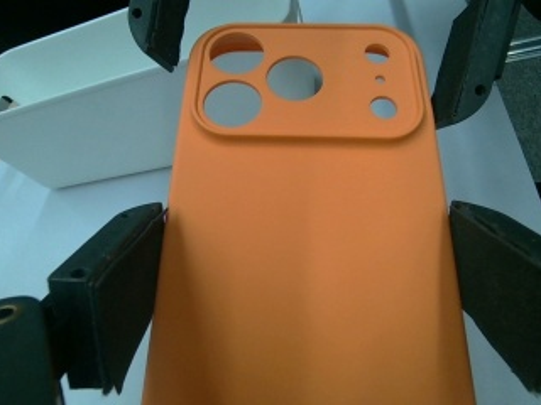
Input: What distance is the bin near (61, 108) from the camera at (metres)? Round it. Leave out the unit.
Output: 0.25
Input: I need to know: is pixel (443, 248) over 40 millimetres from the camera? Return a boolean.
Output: true
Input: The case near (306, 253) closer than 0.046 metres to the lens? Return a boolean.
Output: false
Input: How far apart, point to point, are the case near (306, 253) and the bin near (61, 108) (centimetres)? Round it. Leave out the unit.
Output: 24
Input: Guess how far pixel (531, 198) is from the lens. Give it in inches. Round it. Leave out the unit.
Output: 8
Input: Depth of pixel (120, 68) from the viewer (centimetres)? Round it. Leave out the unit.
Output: 33
